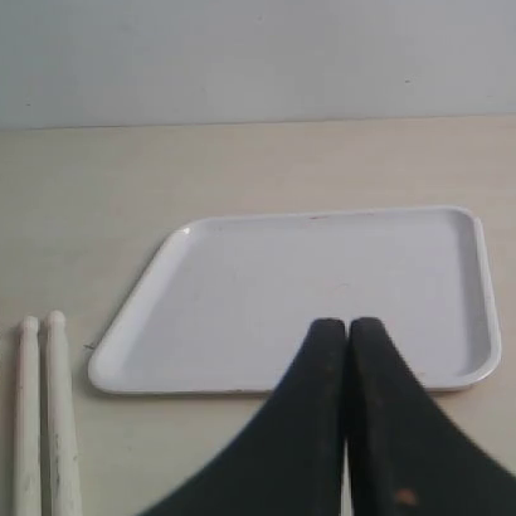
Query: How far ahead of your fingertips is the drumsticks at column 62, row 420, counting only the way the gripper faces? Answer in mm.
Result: Approx. 207 millimetres.
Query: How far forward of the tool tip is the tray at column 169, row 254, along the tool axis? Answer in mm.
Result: Approximately 360 millimetres.
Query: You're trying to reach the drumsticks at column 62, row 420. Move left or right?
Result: The answer is left.
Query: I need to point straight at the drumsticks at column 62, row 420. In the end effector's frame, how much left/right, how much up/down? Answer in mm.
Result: The alignment correction needed for the drumsticks at column 62, row 420 in gripper coordinates is 168 millimetres to the left and 188 millimetres down.
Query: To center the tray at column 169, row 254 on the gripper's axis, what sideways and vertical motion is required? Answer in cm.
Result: The sideways and vertical offset from the gripper's axis to the tray at column 169, row 254 is 13.9 centimetres to the left and 15.3 centimetres down.
